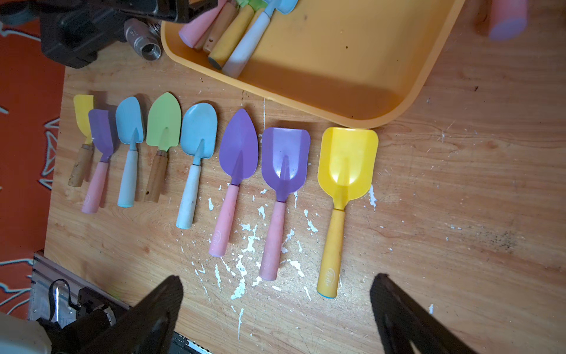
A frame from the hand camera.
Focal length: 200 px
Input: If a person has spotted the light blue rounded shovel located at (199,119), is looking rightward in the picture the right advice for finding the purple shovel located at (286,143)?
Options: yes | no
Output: yes
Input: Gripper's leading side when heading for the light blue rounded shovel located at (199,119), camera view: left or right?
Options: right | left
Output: left
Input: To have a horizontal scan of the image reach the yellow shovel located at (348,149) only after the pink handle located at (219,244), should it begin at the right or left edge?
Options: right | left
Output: left
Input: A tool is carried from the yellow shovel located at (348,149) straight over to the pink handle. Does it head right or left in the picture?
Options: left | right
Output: left
